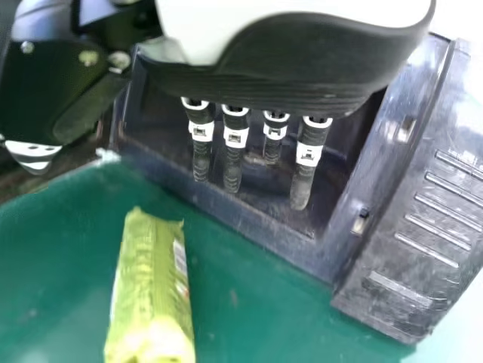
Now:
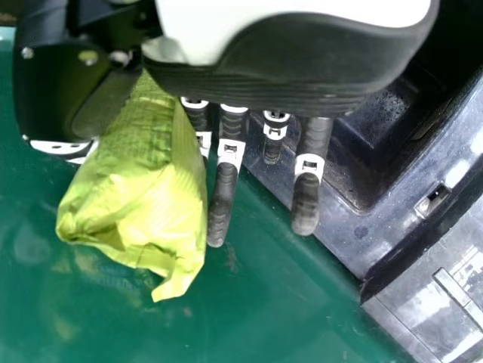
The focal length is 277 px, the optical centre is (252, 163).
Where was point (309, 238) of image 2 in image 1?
[290, 265]
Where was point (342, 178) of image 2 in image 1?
[306, 213]
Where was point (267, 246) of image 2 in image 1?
[258, 280]
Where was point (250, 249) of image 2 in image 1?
[246, 287]
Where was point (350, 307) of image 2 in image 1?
[326, 305]
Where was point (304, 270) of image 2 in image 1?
[287, 289]
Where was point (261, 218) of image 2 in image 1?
[252, 263]
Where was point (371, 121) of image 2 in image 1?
[338, 137]
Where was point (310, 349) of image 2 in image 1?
[294, 338]
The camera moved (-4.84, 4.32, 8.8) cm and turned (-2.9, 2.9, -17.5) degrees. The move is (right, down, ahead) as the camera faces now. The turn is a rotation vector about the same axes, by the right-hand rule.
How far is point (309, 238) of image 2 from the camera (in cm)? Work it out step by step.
Match in image 1: (290, 265)
Lens distortion: small
Without the rotation = (290, 265) rotated by (2.9, -2.9, 17.5) degrees = (246, 254)
Shift in x = 246 - 309 = -63 px
Pixels from centre = 246 - 252 = -6 px
Depth = (focal length * move right - pixels from centre * move ahead) / shift = (277 * (-4.84) - (-6) * 8.8) / (-63) = (-1340.68 - (-52.8)) / (-63) = -1287.88 / (-63) = 20.4 cm
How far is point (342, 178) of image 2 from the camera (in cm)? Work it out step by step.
Match in image 1: (306, 213)
Lens distortion: small
Without the rotation = (306, 213) rotated by (2.9, -2.9, 17.5) degrees = (276, 210)
Shift in x = 276 - 342 = -66 px
Pixels from centre = 276 - 252 = 24 px
Depth = (focal length * move right - pixels from centre * move ahead) / shift = (277 * (-4.84) - 24 * 8.8) / (-66) = (-1340.68 - 211.2) / (-66) = -1551.88 / (-66) = 23.5 cm
